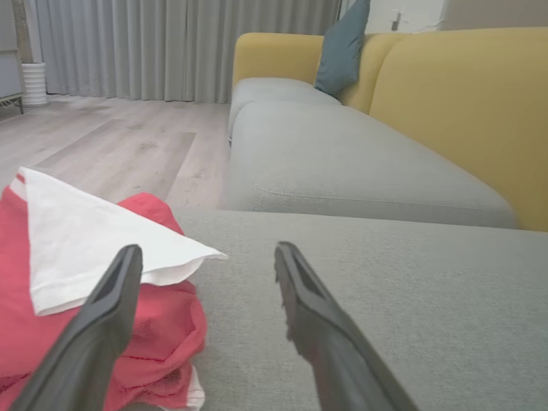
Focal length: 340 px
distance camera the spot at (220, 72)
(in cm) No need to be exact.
363 centimetres

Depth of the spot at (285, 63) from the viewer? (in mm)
2781 millimetres

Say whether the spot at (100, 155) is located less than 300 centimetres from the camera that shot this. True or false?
True

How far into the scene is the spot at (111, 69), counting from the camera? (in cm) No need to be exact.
345 centimetres

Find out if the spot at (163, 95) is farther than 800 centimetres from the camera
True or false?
False

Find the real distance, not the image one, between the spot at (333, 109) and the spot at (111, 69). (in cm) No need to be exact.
295 centimetres

